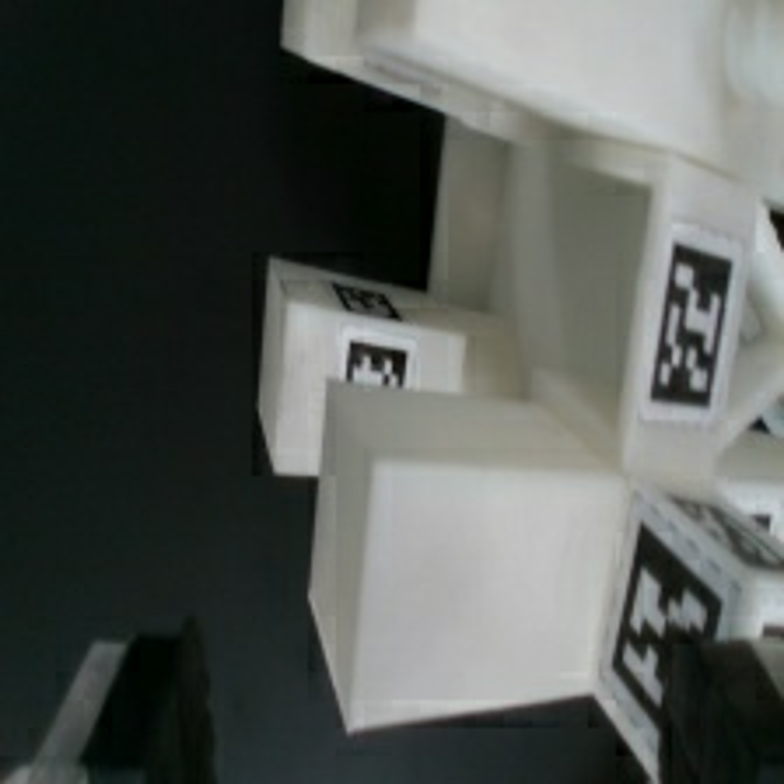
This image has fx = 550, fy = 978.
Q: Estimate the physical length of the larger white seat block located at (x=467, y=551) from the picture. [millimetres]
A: About 68 mm.
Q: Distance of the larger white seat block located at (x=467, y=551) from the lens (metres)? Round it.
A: About 0.11 m.
